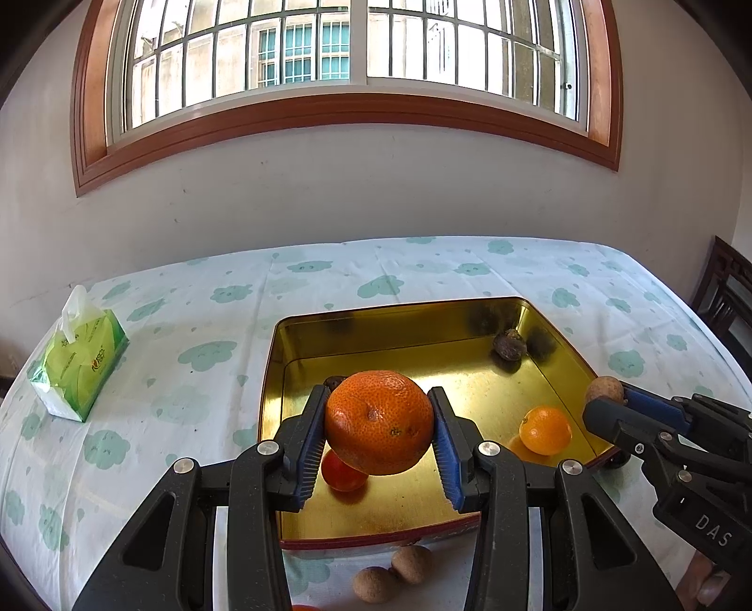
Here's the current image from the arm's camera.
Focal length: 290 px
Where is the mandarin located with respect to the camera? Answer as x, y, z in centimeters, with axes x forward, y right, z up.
9.4, 0.0, -3.5
